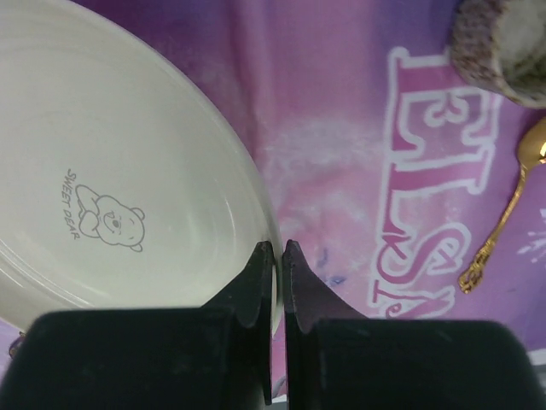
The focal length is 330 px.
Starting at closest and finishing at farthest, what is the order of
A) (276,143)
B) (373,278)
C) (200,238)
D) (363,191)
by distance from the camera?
(200,238) < (276,143) < (363,191) < (373,278)

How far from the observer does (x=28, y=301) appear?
7.49 inches

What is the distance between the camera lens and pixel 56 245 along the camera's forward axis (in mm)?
185

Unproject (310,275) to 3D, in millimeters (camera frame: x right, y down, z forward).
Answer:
(10, 21, 101)

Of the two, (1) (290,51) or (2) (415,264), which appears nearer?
(1) (290,51)

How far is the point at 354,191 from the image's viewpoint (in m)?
0.209

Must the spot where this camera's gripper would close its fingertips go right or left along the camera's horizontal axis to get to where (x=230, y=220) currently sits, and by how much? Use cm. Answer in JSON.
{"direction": "left", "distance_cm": 2.2}

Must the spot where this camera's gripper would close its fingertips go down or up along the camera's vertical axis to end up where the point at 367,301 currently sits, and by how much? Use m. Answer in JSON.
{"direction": "down", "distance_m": 0.055}

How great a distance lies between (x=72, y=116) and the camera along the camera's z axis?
146 mm

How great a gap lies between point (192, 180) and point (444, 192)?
166 millimetres

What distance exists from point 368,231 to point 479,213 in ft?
0.271

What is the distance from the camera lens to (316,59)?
0.562ft

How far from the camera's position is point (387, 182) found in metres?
0.210

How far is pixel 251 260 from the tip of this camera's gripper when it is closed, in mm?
35

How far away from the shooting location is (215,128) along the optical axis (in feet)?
0.433

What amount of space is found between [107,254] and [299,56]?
0.484ft

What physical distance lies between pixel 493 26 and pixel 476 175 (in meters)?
0.099

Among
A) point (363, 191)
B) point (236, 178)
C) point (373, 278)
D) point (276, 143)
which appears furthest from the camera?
point (373, 278)

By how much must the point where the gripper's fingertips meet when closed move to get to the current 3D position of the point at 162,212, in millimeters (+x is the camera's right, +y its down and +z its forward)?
(-57, -16, 14)

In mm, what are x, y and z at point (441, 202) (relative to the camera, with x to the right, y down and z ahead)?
(111, -2, 225)

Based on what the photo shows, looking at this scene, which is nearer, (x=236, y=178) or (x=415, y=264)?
(x=236, y=178)

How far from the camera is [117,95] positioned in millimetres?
136

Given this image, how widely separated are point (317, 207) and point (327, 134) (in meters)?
0.047

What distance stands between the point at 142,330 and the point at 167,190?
0.130 metres

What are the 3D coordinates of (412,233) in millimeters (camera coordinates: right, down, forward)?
(95, 20, 234)

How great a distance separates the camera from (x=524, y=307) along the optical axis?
0.292 metres

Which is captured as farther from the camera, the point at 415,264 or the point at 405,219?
the point at 415,264
